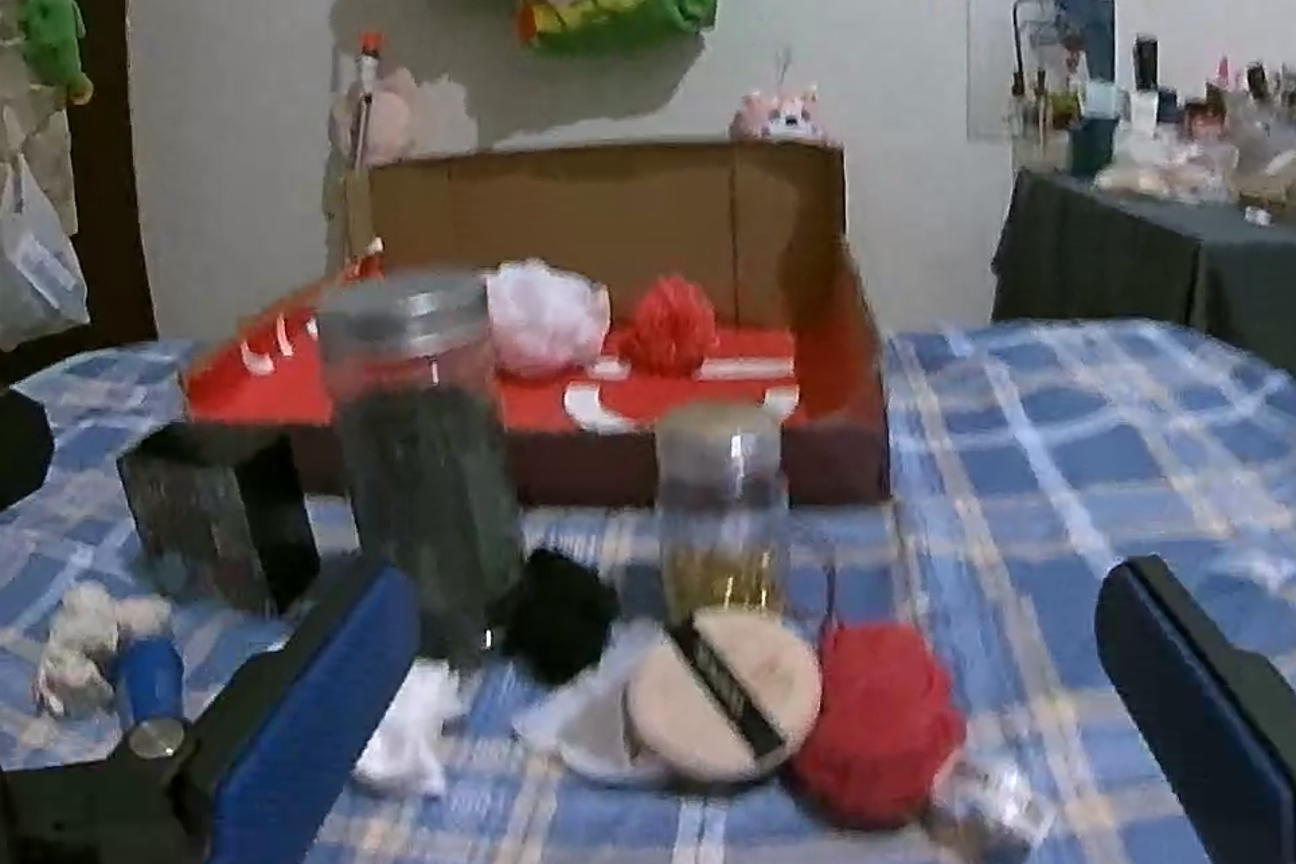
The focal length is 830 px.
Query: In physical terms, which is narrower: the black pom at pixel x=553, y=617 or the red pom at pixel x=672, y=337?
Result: The black pom
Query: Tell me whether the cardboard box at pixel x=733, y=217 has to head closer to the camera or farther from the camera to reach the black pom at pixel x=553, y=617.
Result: Closer
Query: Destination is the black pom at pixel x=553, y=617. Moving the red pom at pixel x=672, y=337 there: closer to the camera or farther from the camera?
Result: Closer
